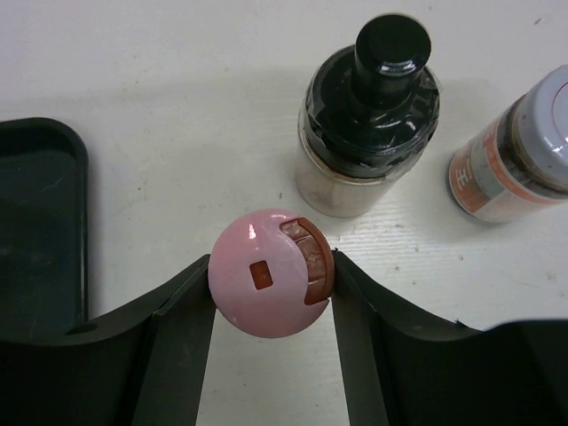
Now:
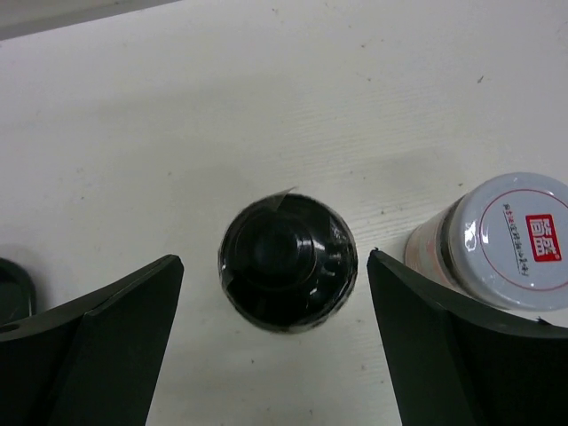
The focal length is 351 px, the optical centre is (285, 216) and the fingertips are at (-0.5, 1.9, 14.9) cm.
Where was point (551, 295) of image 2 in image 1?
out of view
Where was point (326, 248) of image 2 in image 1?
[417, 87]
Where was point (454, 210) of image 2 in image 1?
[517, 107]
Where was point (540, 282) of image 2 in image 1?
out of view
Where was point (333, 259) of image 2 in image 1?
[420, 100]
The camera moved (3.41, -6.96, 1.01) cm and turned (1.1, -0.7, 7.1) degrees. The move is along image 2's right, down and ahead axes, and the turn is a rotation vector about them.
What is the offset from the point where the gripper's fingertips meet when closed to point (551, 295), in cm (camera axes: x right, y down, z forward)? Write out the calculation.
In image 1: out of view, so can't triangulate
Estimated depth ≈ 14.3 cm
Right of the camera ≈ 11.0 cm
Down from the camera ≈ 3.3 cm
Offset = (right, down, depth) − fingertips = (11.0, 3.3, 14.3) − (-0.5, 1.9, 14.9) = (11.5, 1.4, -0.6) cm
Between the fingers? no
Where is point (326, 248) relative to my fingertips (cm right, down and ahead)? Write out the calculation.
In image 1: (417, 87)
Lens distortion: small
Corrected for the turn = (417, 87) rotated by (-1.1, 0.7, -7.1) degrees = (404, 79)
Disparity in y = 79 − 248 = -169 px
Pixels from centre = 79 − 216 = -137 px
Depth = (focal length × move down − pixels from centre × move ahead) / disparity = (351 × (-6.96) − (-137) × 1.01) / (-169) = (-2442.96 − (-138.37)) / (-169) = -2304.59 / (-169) = 13.6 cm
Right of the camera = (x − centre x) × depth / focal length = (326 − 285) × 13.6 / 351 = 1.6 cm
Down from the camera = (y − centre y) × depth / focal length = (248 − 216) × 13.6 / 351 = 1.2 cm
Offset = (right, down, depth) − fingertips = (1.6, 1.2, 13.6) − (-0.5, 1.9, 14.9) = (2.1, -0.7, -1.3) cm
Between the fingers? maybe
